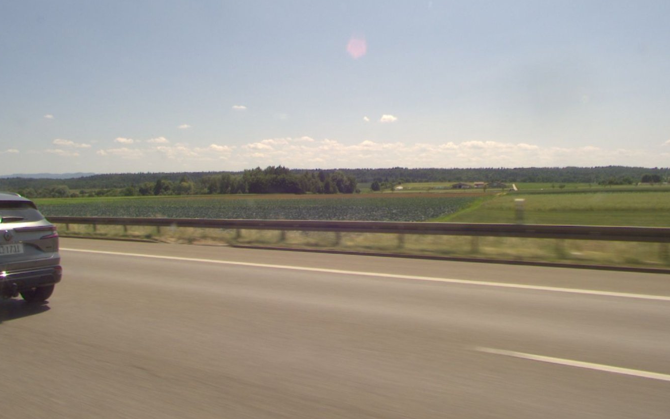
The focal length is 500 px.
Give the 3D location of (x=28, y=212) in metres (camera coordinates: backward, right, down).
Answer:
(-5.58, -3.49, 0.03)

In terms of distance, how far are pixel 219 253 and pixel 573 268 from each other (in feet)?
29.5

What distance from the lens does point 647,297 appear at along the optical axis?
300 inches

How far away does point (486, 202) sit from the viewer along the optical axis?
72.3 meters

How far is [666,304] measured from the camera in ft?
23.6

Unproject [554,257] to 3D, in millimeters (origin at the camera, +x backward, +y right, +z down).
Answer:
(-11242, 4909, 1026)

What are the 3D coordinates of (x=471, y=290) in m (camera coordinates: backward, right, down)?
(-8.31, 2.26, 1.29)

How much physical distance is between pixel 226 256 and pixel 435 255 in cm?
544

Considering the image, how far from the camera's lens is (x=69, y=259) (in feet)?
18.9

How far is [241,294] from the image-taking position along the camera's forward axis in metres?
8.04

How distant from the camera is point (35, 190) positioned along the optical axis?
6855 mm

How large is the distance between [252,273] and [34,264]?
5260mm

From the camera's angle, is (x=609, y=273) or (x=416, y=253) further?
(x=416, y=253)

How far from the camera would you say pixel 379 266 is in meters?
11.2

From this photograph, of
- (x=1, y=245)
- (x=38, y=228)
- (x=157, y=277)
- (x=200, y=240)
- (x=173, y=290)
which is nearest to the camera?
(x=1, y=245)

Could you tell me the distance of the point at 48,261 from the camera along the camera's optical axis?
5.54m

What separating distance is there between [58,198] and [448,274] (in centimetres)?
701

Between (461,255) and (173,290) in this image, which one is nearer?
(173,290)

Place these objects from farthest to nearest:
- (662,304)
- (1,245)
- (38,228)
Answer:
(662,304), (38,228), (1,245)

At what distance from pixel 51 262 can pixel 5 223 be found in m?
0.64

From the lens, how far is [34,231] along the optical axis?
539 cm

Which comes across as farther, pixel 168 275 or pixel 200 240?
pixel 200 240

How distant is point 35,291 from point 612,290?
327 inches
